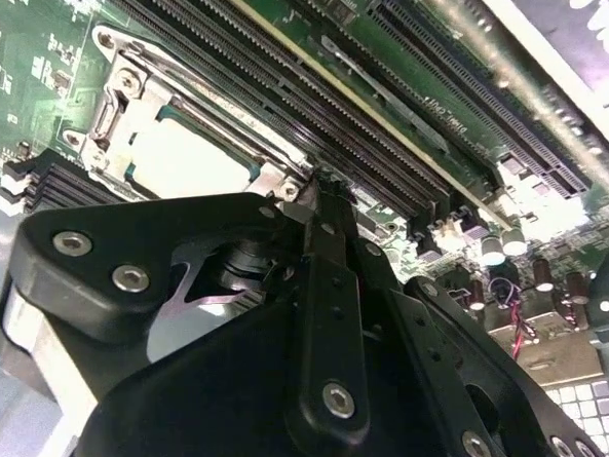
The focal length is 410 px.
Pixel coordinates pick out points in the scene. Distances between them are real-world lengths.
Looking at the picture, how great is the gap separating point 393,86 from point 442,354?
81mm

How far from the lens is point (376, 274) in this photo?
0.366ft

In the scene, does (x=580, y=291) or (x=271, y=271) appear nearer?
(x=271, y=271)

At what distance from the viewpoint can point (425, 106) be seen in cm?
12.8

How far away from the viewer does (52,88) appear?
0.152 meters

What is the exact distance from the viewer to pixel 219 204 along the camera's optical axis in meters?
0.106

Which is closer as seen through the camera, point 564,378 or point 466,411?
point 466,411

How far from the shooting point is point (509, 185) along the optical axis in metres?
0.144

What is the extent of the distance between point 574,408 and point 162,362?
16.5 centimetres

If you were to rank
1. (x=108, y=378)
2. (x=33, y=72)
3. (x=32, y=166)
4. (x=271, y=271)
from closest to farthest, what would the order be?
1. (x=108, y=378)
2. (x=271, y=271)
3. (x=33, y=72)
4. (x=32, y=166)

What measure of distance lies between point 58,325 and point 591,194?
16.0 centimetres

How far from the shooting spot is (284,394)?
66mm

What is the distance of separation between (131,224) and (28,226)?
1.9cm

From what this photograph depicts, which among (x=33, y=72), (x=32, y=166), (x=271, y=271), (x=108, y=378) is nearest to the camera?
(x=108, y=378)

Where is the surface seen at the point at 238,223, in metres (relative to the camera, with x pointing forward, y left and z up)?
(0.104, 0.017, 0.001)

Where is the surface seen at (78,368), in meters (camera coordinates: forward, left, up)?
(0.064, 0.036, -0.022)

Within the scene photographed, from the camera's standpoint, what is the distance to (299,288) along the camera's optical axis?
9.1 centimetres

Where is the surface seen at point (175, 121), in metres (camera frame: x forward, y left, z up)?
(0.143, 0.046, 0.038)

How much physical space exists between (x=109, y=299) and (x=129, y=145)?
10.8cm

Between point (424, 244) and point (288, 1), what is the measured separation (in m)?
0.097

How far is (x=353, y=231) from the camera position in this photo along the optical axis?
0.425 ft

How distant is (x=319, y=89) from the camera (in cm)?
12.8
